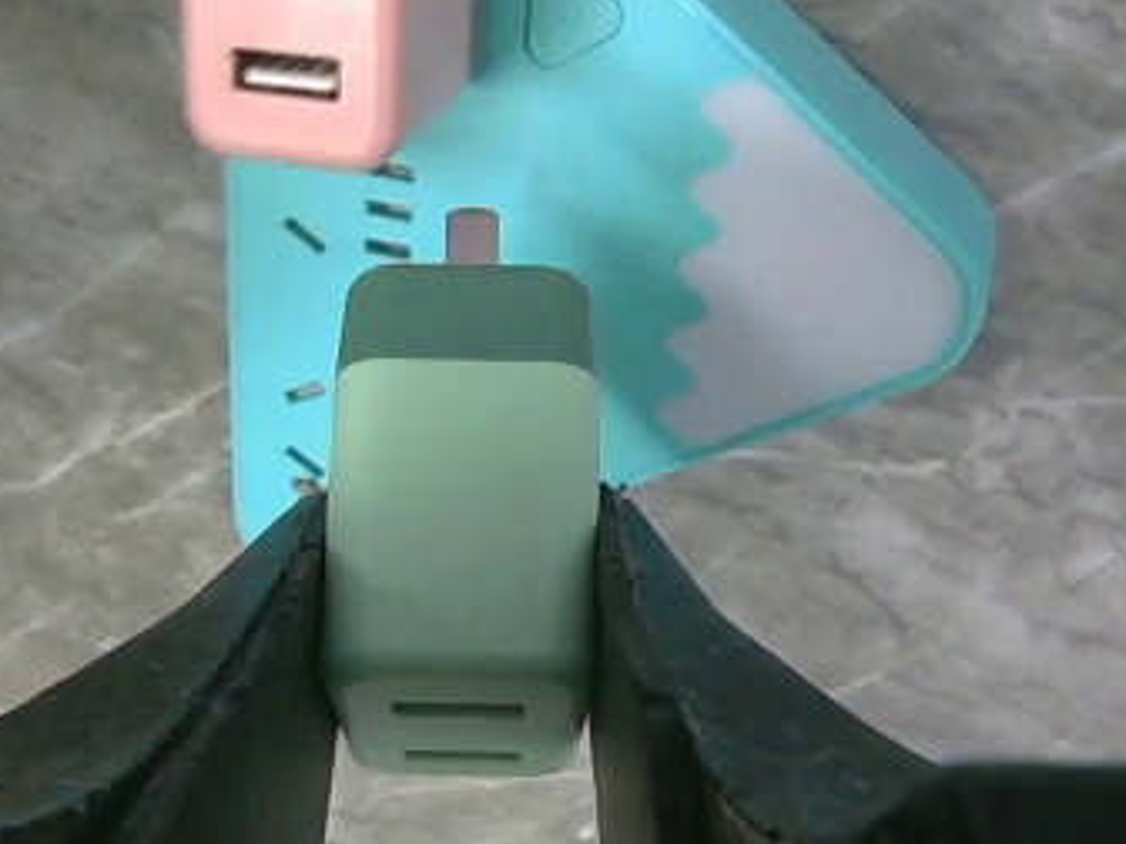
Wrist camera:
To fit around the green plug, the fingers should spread 1.0 in.
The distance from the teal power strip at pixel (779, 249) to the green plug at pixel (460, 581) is 3.3 in.
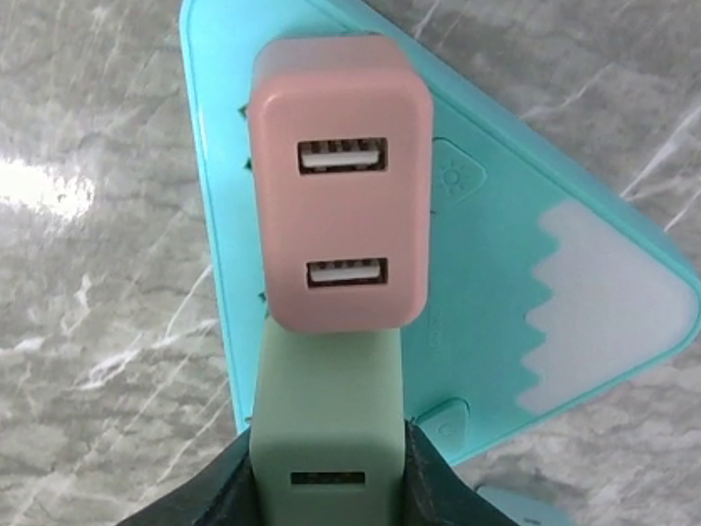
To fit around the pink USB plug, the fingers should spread 1.0 in.
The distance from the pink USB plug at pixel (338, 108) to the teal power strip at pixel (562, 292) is 3.2 in.
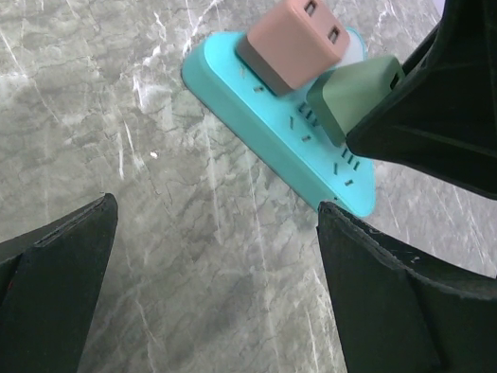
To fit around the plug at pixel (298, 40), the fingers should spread 2.0 in.
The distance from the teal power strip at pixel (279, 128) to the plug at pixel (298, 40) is 2.1 in.
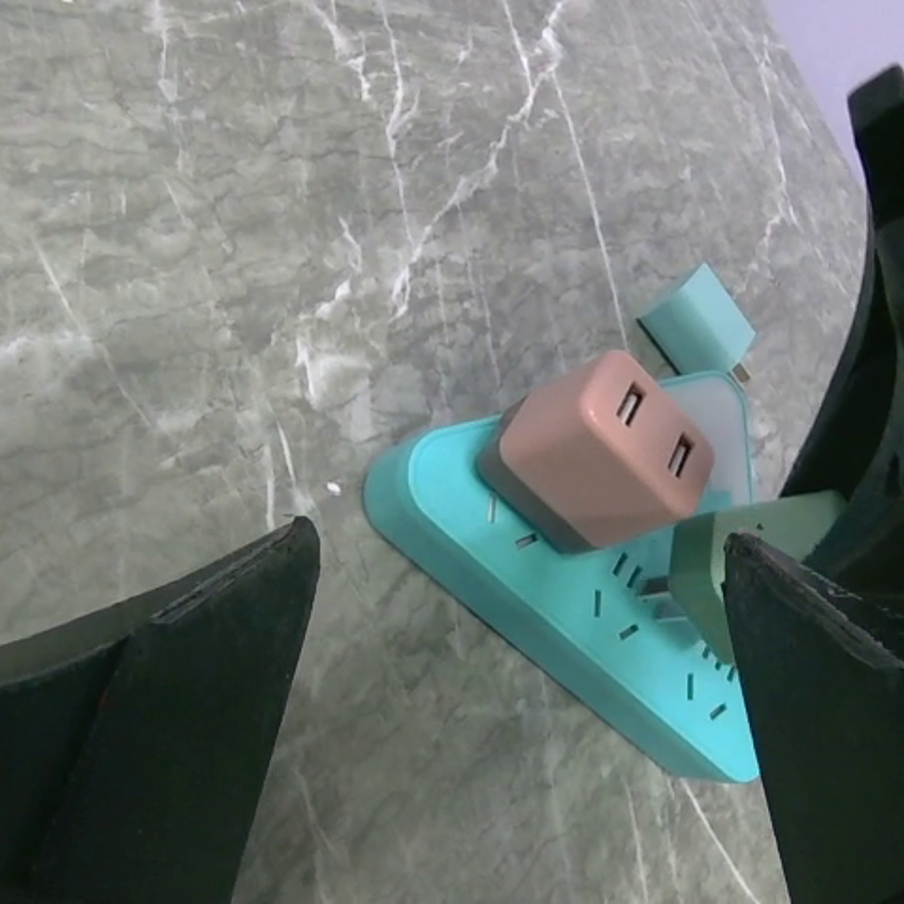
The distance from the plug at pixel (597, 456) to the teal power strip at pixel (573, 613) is 2.2 in.
